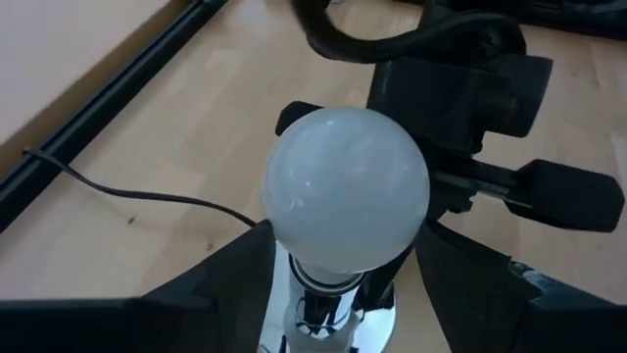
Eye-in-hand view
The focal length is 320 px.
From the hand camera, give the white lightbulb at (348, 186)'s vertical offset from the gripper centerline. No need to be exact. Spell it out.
up two centimetres
